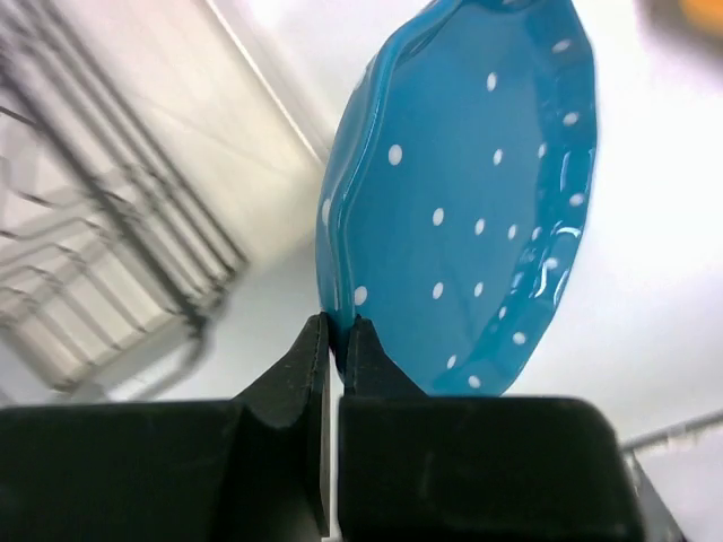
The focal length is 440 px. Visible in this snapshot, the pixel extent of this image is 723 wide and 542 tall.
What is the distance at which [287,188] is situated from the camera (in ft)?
0.917

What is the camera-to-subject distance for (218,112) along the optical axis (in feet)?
0.894

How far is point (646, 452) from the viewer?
316 millimetres

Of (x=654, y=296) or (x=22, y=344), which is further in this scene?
(x=22, y=344)

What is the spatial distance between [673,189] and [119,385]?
0.446 metres

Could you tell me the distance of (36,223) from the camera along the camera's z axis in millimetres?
311

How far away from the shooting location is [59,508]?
0.030 metres

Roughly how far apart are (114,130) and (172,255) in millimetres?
88

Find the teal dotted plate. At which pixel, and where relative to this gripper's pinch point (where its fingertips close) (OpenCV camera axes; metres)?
[462,203], offset (0.050, -0.049, 0.049)

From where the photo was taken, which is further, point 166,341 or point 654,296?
point 166,341

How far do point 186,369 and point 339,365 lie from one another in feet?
0.928

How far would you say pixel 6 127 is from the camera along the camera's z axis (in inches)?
11.49

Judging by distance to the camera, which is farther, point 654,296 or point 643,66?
point 654,296

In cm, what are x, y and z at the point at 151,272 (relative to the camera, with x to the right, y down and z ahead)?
(-15.2, 0.1, 31.3)

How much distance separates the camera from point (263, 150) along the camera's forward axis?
10.87 inches

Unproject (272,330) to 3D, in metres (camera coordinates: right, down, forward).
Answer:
(-0.071, 0.045, 0.339)

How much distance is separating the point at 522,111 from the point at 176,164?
8.23 inches

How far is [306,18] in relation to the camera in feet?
0.836
